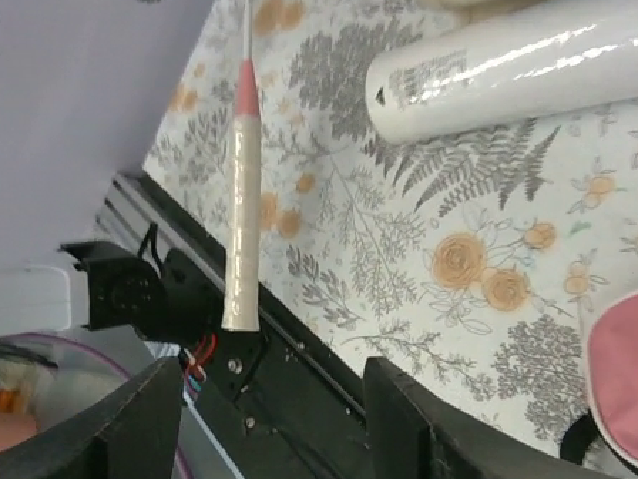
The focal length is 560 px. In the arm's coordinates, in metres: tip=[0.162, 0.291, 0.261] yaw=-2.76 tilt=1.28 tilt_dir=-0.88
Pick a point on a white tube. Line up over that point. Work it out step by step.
White tube: at (634, 34)
Going straight down, the gripper lands at: (582, 416)
Gap right in the picture ~ 0.070 m
Gap up in the picture ~ 0.181 m
Picture right, in the arm's axes = (cos(yaw), sin(yaw)) = (cos(-2.76), sin(-2.76)) = (-0.928, -0.372)
Picture up, in the arm's axes = (-sin(yaw), cos(yaw)) = (0.372, -0.928)
Move = gap right * picture right + gap up * picture up = 0.070 * (-0.928, -0.372) + 0.181 * (0.372, -0.928) = (0.002, -0.194) m
Goal = tip + move = (0.162, 0.291) + (0.002, -0.194) = (0.164, 0.097) m
Length of the move = sqrt(0.002**2 + (-0.194)**2) = 0.194 m
Lined up before the move (within 0.02 m)? 0.194 >= 0.02, so no
